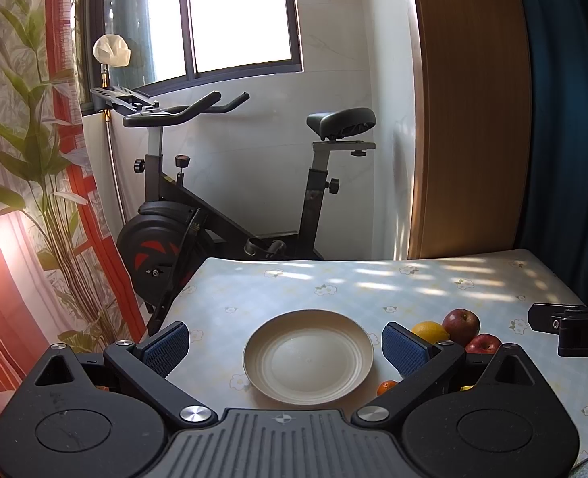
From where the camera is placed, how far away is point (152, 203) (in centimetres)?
104.6

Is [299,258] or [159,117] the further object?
[299,258]

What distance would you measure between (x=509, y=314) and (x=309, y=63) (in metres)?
1.109

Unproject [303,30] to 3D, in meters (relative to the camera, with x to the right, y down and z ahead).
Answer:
(0.043, -0.852, 1.001)

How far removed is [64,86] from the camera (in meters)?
0.548

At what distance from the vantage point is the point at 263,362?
444mm

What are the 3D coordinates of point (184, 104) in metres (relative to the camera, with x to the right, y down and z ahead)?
(-0.474, -0.593, 1.153)

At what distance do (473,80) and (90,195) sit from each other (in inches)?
41.16

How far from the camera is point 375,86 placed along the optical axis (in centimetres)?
102.0

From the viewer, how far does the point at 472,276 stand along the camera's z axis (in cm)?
59.8

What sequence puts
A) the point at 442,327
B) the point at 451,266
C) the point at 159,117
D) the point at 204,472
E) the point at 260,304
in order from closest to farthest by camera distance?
the point at 204,472, the point at 442,327, the point at 260,304, the point at 451,266, the point at 159,117

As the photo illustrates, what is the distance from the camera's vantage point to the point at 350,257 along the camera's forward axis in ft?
4.725

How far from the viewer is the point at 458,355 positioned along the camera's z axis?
0.272ft

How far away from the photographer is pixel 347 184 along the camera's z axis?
1.288 metres

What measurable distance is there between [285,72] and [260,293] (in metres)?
0.943

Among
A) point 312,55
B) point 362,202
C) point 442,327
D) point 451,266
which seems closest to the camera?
point 442,327

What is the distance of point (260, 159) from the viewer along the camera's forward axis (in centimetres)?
125.8

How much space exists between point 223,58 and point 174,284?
41.27 inches

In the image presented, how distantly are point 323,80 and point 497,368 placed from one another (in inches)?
48.68

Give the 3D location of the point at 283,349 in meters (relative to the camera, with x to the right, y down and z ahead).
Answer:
(-0.017, 0.182, 0.470)

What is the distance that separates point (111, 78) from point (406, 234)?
1582 mm

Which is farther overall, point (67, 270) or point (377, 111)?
point (377, 111)

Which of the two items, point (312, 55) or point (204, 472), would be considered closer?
point (204, 472)
